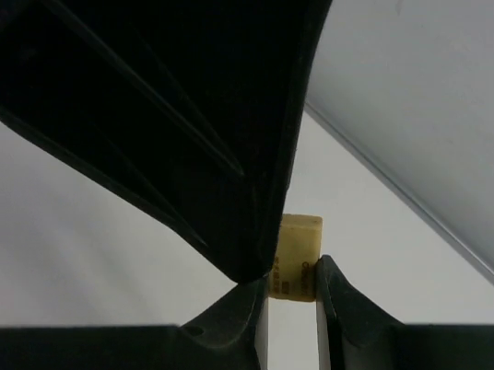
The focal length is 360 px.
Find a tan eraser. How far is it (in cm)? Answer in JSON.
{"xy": [300, 231], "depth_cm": 13.5}
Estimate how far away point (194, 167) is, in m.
0.084
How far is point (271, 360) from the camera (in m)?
0.362
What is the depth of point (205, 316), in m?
0.086
